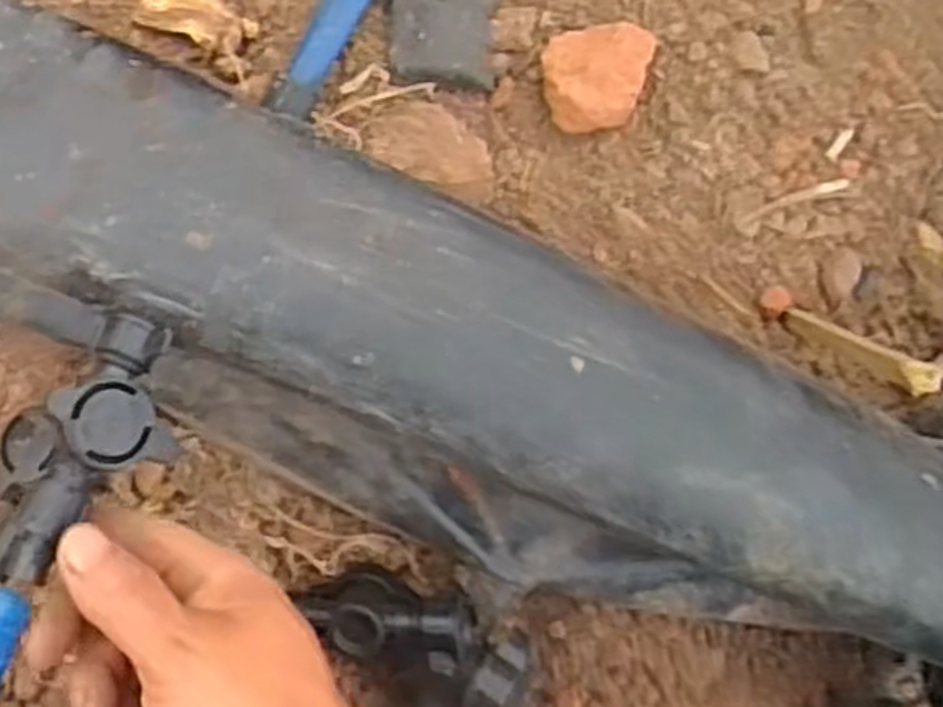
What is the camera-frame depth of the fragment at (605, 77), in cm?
49.0
